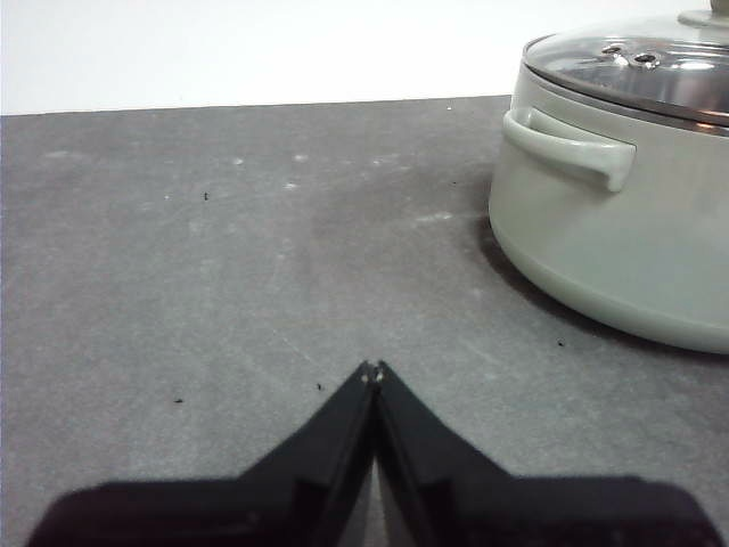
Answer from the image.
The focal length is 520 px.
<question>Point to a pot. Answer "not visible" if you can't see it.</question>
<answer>(x=616, y=228)</answer>
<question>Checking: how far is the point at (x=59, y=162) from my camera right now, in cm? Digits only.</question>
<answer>51.4</answer>
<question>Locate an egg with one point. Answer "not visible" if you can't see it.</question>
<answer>not visible</answer>
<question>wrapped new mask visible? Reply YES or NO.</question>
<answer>NO.</answer>
